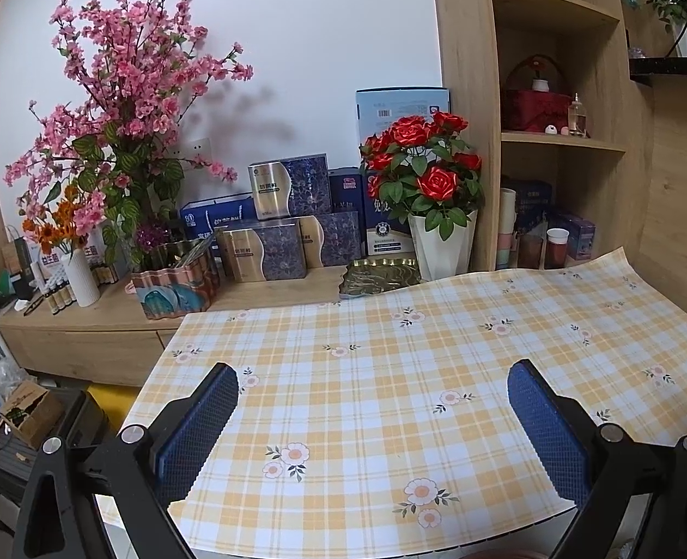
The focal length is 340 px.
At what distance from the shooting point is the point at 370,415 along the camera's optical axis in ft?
1.500

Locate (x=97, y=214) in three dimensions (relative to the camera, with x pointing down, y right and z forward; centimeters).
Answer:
(-13.9, -55.9, 59.7)

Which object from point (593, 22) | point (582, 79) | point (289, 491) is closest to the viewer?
point (289, 491)

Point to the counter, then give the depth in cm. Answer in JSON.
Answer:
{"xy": [427, 369], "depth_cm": 52.9}

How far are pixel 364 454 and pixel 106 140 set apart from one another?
3.392 ft

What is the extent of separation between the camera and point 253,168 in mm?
842

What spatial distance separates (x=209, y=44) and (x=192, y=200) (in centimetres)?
53.9

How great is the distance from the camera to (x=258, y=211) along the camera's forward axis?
905 millimetres

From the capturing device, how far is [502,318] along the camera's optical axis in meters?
0.621

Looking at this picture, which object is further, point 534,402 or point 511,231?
point 511,231

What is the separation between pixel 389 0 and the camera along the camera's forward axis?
0.762m

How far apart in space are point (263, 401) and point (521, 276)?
0.657m

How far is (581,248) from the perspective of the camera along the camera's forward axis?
830mm

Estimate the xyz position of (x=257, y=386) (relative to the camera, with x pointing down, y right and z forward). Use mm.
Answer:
(180, -146, 535)

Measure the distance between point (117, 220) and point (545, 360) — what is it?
123.4cm

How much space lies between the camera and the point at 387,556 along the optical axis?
0.265 meters

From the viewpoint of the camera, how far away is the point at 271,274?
947 mm

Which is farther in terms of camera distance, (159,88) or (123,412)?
(123,412)
